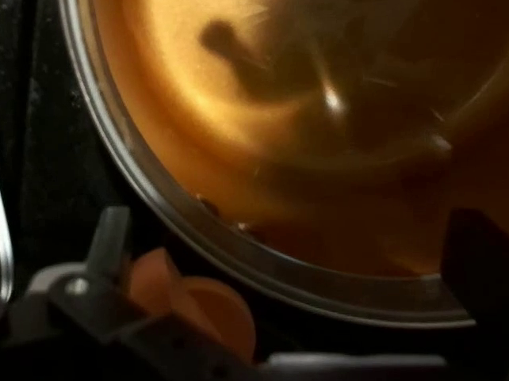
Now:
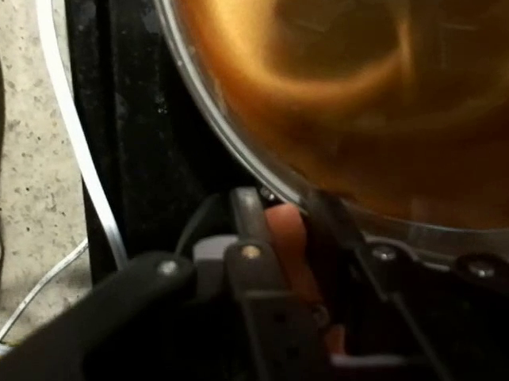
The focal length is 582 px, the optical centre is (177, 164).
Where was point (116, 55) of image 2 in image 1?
[38, 41]
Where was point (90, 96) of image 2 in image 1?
[4, 76]
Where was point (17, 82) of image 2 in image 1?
out of view
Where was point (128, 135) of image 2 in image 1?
[37, 122]
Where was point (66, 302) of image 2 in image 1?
out of view
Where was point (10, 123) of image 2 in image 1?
out of view
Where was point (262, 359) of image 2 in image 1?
on the gripper
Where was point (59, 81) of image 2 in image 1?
out of view
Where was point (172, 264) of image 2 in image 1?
on the gripper
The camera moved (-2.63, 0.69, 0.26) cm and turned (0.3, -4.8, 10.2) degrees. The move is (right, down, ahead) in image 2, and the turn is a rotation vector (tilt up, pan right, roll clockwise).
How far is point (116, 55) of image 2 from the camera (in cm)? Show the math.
Same point in image 1: (38, 41)
Lens distortion: small
With the camera's turn undone = (38, 41) rotated by (-0.3, 4.8, -10.2) degrees = (70, 68)
Parallax in x = 70 - 116 = -46 px
Pixels from centre = 70 - 177 = -107 px
Depth = (focal length * move right - pixels from centre * move ahead) / parallax = (582 * (-2.63) - (-107) * 0.26) / (-46) = (-1530.66 - (-27.82)) / (-46) = -1502.84 / (-46) = 32.7 cm
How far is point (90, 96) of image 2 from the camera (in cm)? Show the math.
Same point in image 1: (4, 76)
Lens distortion: small
With the camera's turn undone = (4, 76) rotated by (-0.3, 4.8, -10.2) degrees = (44, 108)
Parallax in x = 44 - 90 = -46 px
Pixels from centre = 44 - 177 = -133 px
Depth = (focal length * move right - pixels from centre * move ahead) / parallax = (582 * (-2.63) - (-133) * 0.26) / (-46) = (-1530.66 - (-34.58)) / (-46) = -1496.08 / (-46) = 32.5 cm
